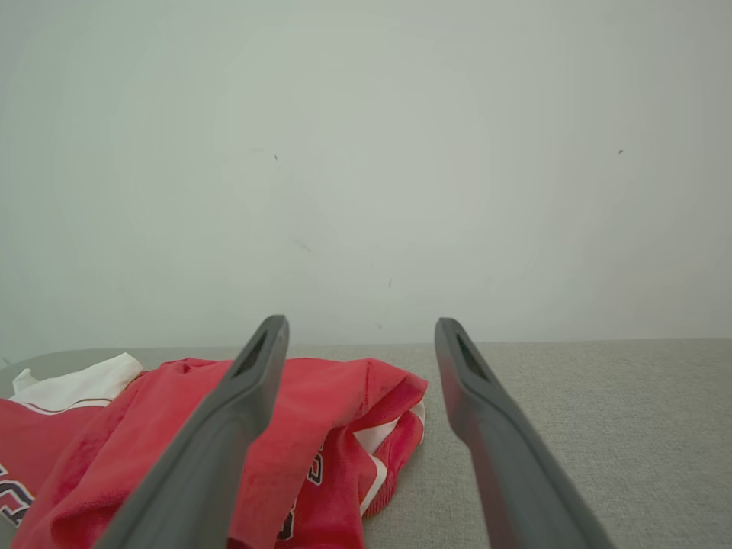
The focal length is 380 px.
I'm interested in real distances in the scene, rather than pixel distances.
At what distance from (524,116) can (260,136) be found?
1.370 feet

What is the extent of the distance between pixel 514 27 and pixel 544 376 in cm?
47.4

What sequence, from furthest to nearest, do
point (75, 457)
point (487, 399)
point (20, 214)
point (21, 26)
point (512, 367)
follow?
point (20, 214) > point (21, 26) > point (512, 367) > point (75, 457) > point (487, 399)

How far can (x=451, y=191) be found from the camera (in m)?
0.60

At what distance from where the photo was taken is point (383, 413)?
0.801ft

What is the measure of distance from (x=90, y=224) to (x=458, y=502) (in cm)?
81.8

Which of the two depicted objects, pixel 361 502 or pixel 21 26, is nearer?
pixel 361 502

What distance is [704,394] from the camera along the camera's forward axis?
0.30 m

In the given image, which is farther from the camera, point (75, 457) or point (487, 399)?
point (75, 457)

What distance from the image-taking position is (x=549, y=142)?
21.80 inches

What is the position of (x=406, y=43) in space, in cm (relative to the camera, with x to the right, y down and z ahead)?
(5.8, -34.0, 54.4)

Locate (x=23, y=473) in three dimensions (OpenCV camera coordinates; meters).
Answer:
(-0.232, 0.135, 0.239)

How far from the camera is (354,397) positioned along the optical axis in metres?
0.21

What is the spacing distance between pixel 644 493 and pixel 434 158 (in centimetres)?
48.9

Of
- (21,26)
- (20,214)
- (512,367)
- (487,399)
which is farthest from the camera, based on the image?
(20,214)

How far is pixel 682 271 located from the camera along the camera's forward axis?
58.5 cm

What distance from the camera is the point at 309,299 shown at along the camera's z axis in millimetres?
703

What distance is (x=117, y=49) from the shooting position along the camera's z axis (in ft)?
1.99

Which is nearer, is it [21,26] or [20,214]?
[21,26]

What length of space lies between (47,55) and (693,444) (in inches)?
39.59

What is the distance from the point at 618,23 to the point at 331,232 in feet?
1.68

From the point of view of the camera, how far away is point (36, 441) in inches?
10.65

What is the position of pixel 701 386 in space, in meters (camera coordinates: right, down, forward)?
(0.288, 0.096, 0.314)
